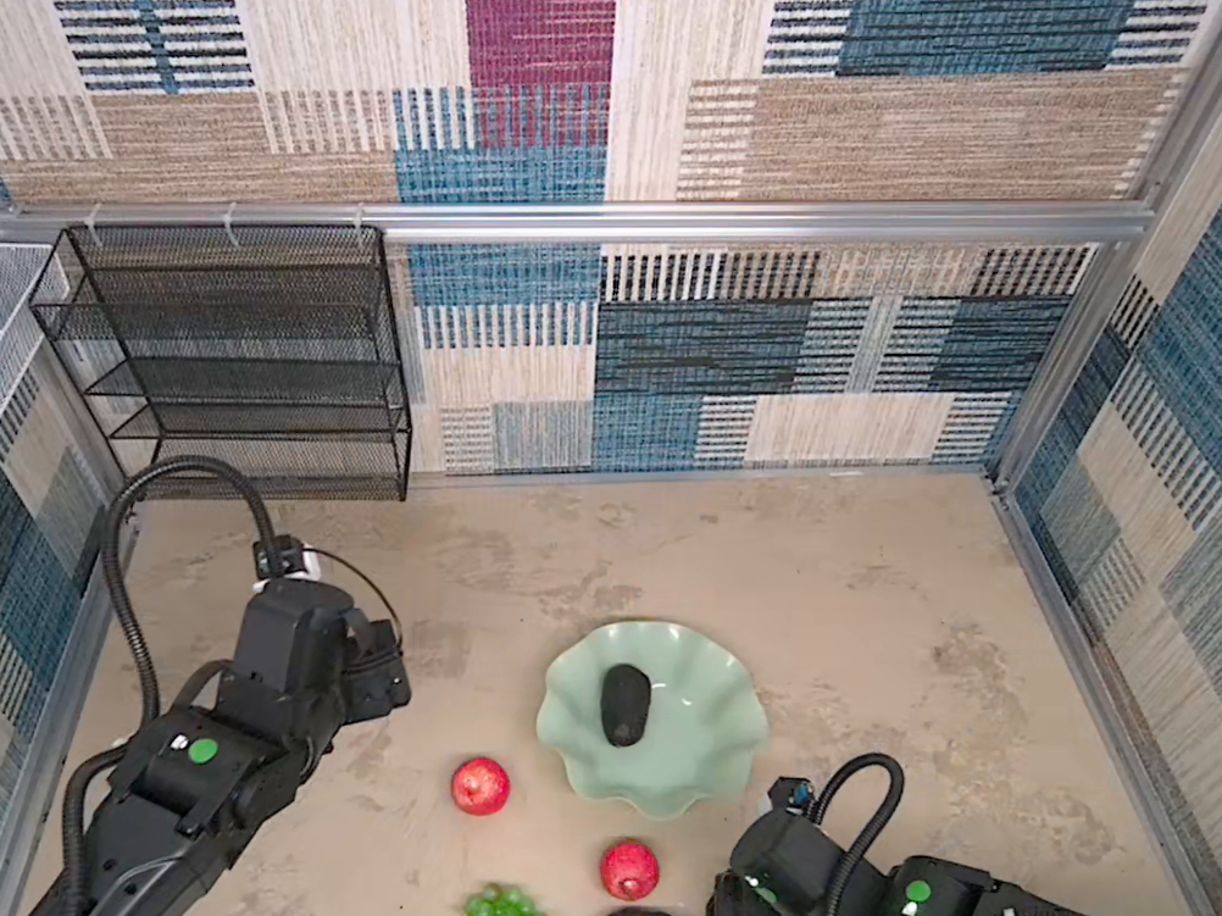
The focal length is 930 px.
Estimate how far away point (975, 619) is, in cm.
108.5
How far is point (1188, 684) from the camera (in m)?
0.946
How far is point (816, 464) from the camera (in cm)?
127.5
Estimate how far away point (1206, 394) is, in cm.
90.5
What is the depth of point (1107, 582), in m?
1.071
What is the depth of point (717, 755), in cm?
95.7
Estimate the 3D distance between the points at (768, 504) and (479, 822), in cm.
57.6
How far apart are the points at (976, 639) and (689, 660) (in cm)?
34.8
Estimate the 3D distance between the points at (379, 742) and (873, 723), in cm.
53.6
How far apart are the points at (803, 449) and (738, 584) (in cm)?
25.7
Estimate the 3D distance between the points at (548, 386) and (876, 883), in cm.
72.5
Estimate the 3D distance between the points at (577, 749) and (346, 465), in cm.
53.4
